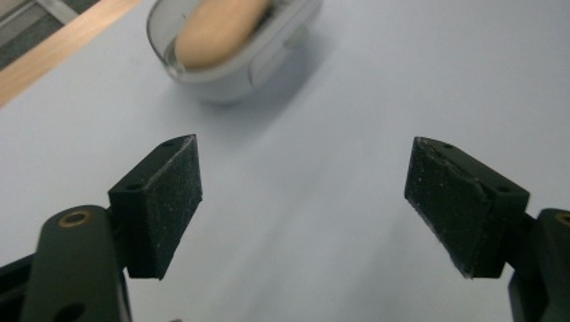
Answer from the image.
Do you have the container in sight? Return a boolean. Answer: true
